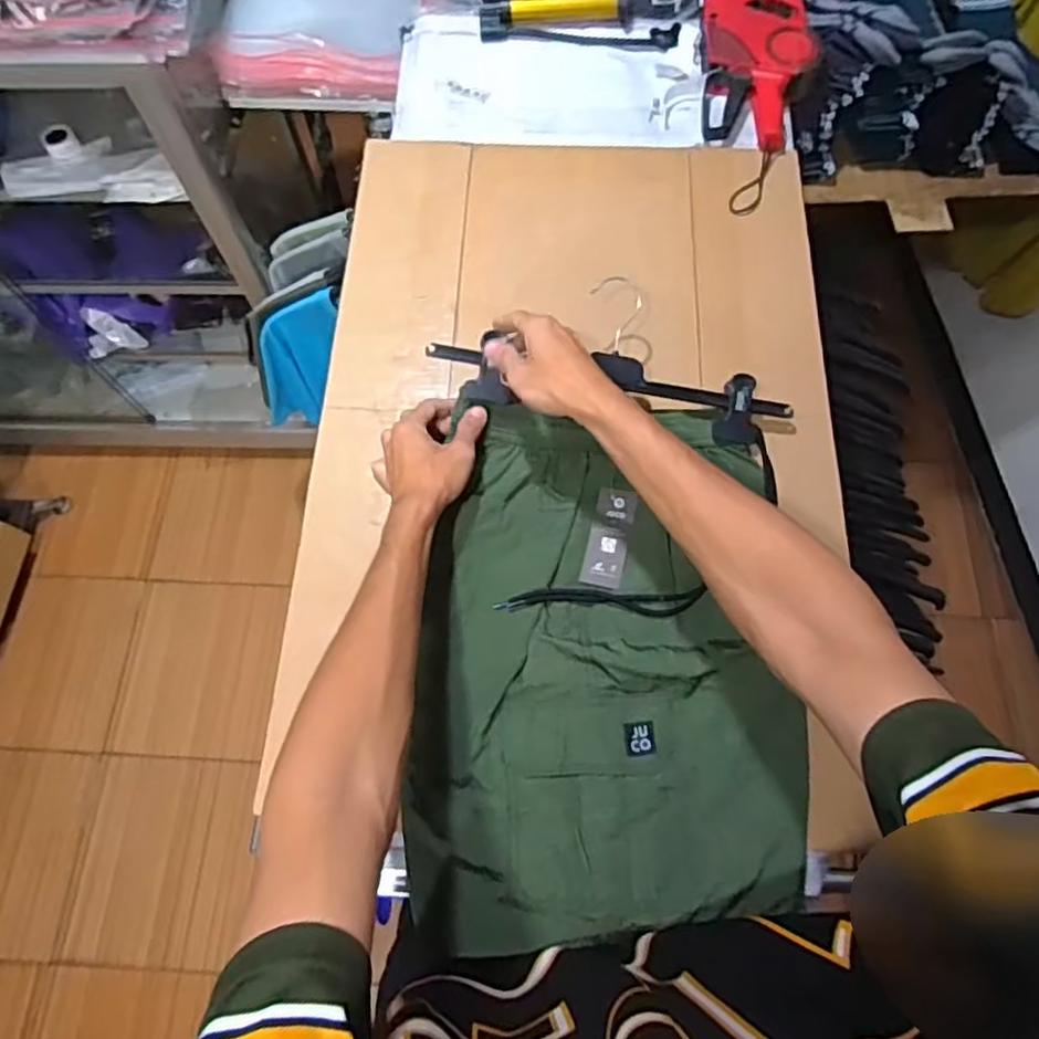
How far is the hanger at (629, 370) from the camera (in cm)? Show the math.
Edge pixels: (424, 350), (792, 411)
Actual size ≈ 36.4 cm
Size in pixels = √((792 − 424)² + (411 − 350)²) = 373 px
Focal length ≈ 690 px
Depth = focal length × actual size / size in pixels = 690 × 36.4 / 373 = 67.3 cm
